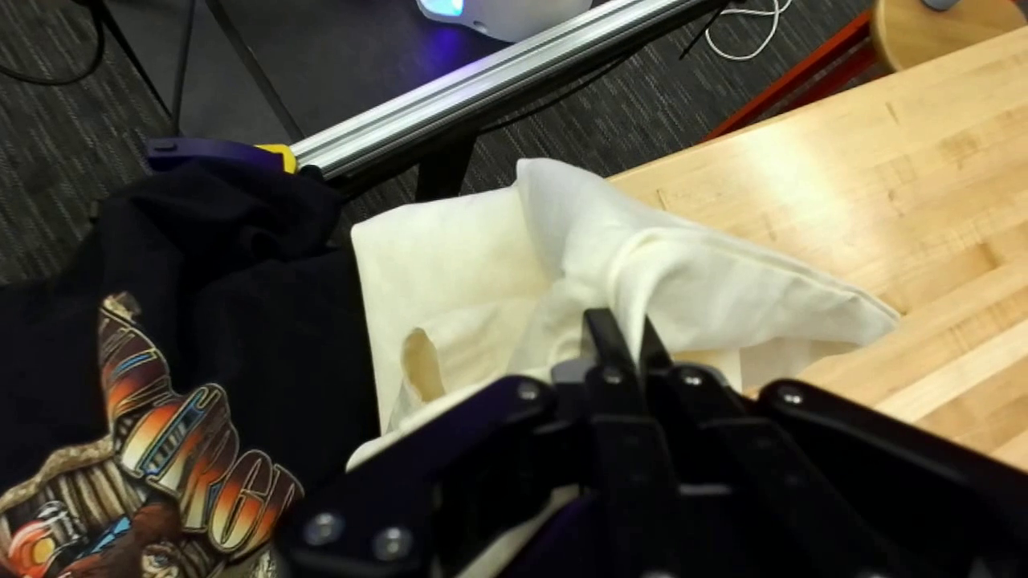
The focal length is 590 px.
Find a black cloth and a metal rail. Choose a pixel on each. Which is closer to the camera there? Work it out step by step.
Black cloth: pixel (296, 352), depth ~ 31.8 cm
Metal rail: pixel (482, 85), depth ~ 44.8 cm
Compare the depths: 31.8 < 44.8
Closer to the camera: black cloth
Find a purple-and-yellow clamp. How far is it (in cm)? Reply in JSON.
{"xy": [201, 152], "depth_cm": 35.3}
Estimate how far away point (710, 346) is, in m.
0.19
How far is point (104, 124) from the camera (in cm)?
120.8
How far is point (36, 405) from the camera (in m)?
0.31
